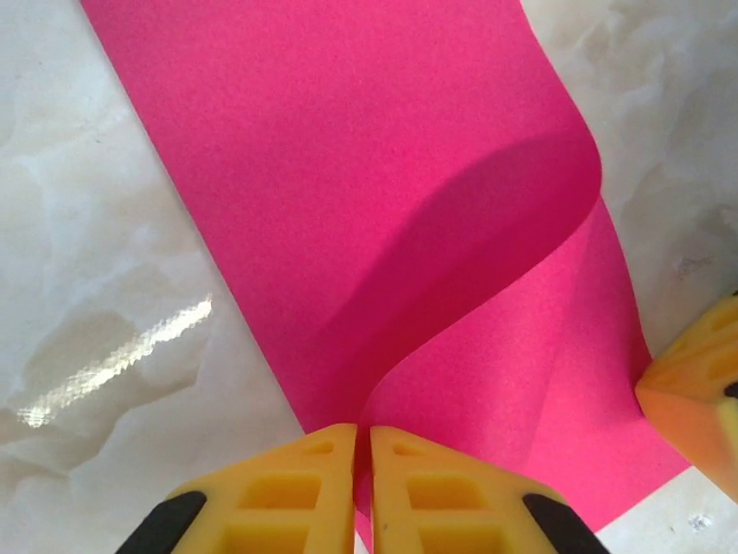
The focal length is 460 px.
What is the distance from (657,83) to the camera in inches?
4.85

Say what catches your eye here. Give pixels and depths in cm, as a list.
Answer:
- loose arch (381,173): 10.9 cm

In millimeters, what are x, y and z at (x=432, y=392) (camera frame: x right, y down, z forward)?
(18, 28, 115)

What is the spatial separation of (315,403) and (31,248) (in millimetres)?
71

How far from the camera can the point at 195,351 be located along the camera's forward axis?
0.343 feet

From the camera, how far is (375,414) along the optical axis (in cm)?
11.3

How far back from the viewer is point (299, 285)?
4.21 inches

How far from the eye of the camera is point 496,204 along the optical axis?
0.116 metres

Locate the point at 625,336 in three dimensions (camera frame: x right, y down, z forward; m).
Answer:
(0.074, 0.015, 0.126)

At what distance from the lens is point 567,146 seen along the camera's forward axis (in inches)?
4.67

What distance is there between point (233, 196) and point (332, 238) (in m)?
0.024

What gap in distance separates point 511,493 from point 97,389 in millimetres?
89

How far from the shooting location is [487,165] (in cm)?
11.4

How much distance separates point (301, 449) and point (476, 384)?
0.057m

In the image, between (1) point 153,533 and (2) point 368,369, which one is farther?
(2) point 368,369

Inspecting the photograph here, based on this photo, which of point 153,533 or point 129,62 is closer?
point 153,533

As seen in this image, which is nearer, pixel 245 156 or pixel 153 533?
pixel 153 533

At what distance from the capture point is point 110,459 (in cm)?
10.3
